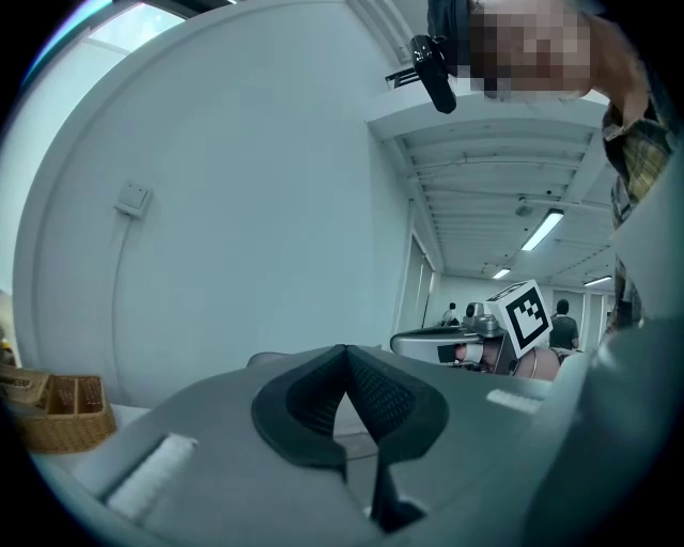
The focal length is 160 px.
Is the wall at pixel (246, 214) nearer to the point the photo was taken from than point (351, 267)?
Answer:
yep
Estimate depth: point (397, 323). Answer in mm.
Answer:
1638 mm
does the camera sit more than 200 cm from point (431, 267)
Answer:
yep
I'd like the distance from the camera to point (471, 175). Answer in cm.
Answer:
135 cm
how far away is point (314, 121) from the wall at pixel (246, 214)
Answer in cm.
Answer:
60 cm
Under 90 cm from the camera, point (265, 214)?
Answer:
yep
